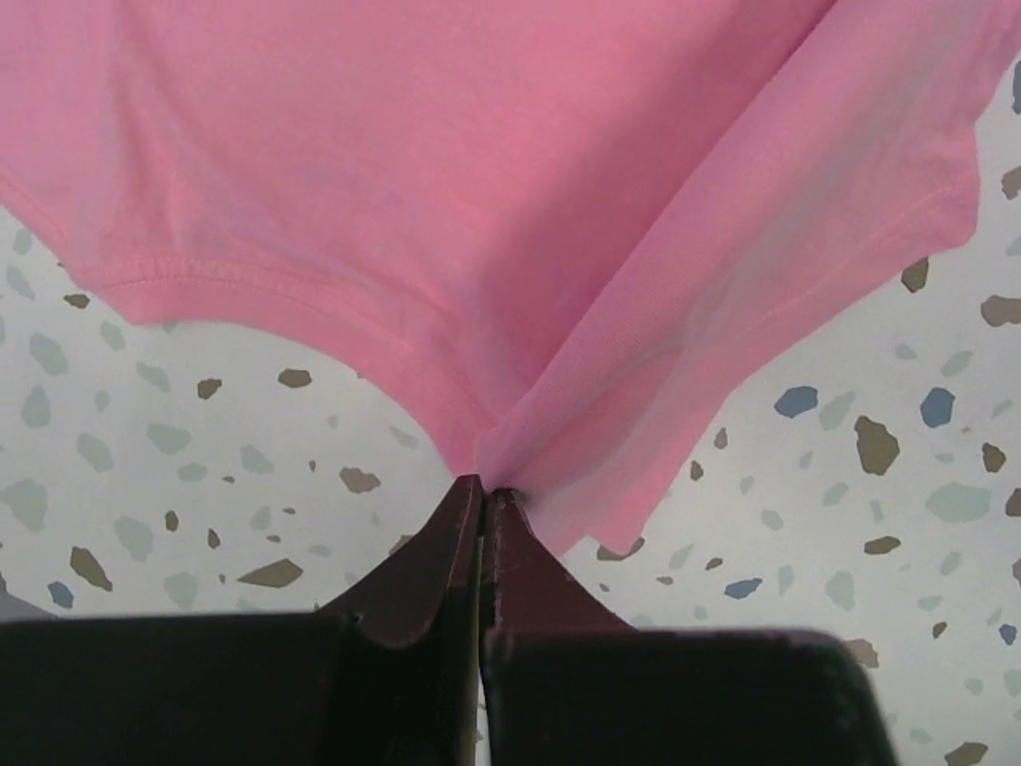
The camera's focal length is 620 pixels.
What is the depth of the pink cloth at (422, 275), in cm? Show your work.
True span: about 30.3 cm
Opposite edges: (72, 275), (890, 275)
Span in pixels = 890 - 72 = 818 px
Distance from the camera = focal length * true span / span in pixels = 620 * 30.3 / 818 = 23.0 cm
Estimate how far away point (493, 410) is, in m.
0.242
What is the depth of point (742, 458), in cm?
24.3
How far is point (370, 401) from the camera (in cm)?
24.9
